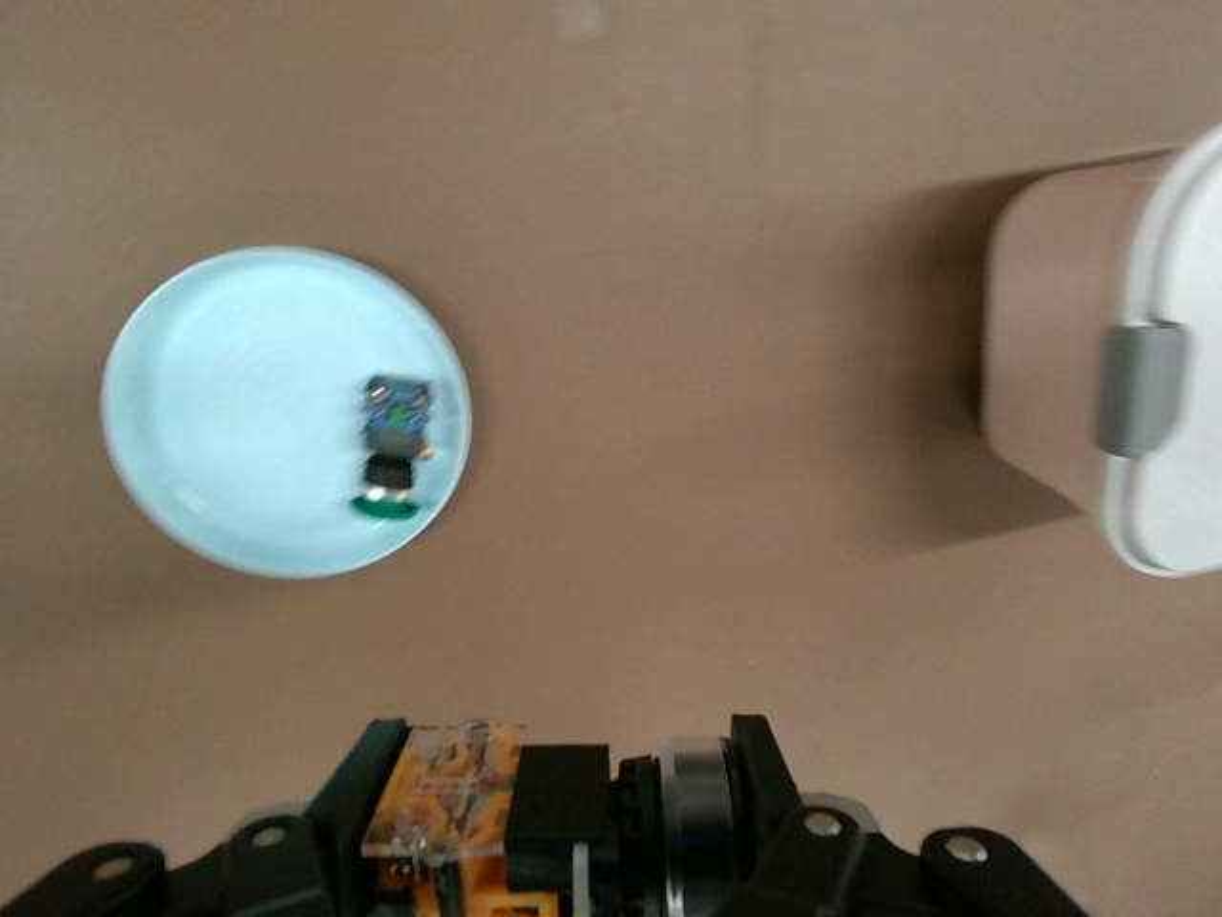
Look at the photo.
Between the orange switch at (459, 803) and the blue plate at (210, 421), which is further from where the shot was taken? The blue plate
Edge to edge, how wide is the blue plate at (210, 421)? About 19.2 centimeters
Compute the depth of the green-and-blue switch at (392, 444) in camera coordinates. About 40.6 centimeters
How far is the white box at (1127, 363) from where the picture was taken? About 35.0 centimeters
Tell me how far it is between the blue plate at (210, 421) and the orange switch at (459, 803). About 35.7 centimeters
